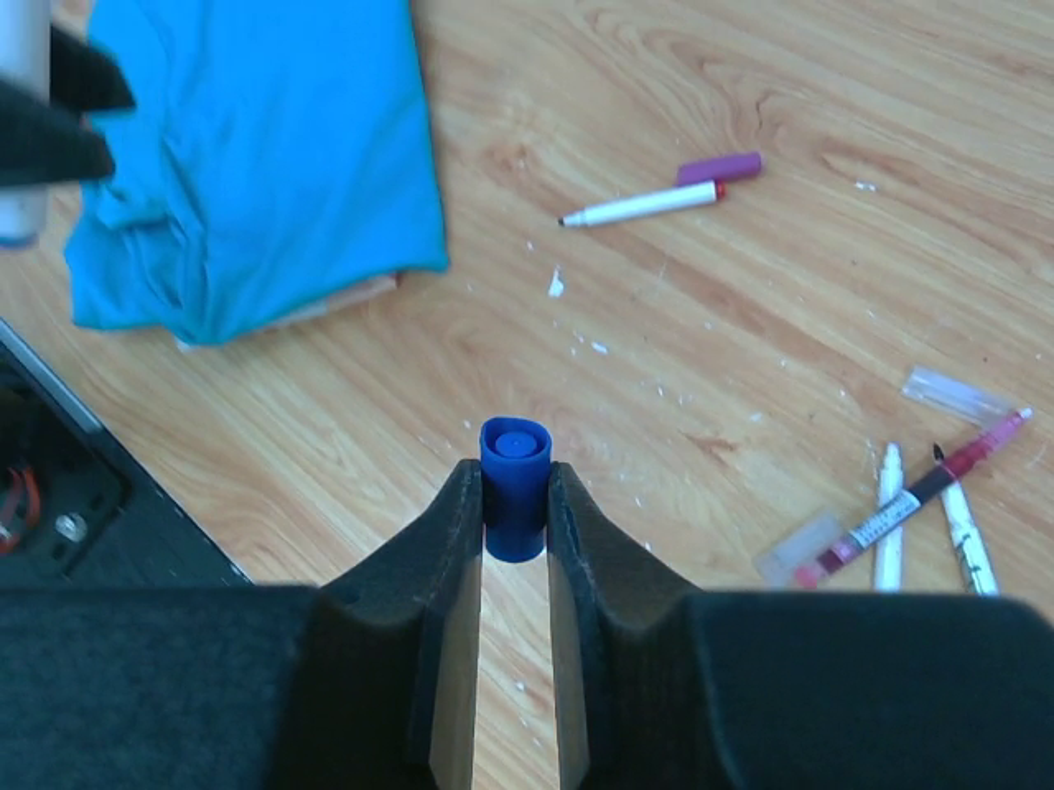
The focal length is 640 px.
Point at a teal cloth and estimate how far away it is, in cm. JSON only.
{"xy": [272, 185], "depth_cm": 37.3}
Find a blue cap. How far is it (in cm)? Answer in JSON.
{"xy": [514, 443], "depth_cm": 13.6}
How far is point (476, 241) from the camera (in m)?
0.357
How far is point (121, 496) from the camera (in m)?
0.369
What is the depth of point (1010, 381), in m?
0.279
